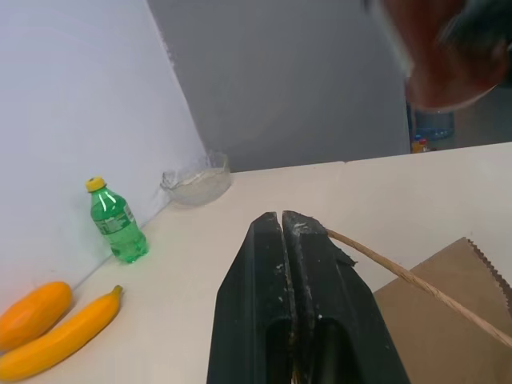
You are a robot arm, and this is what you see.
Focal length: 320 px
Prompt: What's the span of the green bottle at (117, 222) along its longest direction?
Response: 6.4 inches

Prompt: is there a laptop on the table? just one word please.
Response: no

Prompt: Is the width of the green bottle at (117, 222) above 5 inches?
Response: nope

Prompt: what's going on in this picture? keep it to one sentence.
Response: a dark gripper is over a pale table that has a green bottle with a yellow cap, a clear bowl, two long yellow-orange items that look like squash or fruit, and a piece of brown paper or cardboard on it.

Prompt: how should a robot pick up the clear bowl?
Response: pinch it gently by the rim and keep it level.

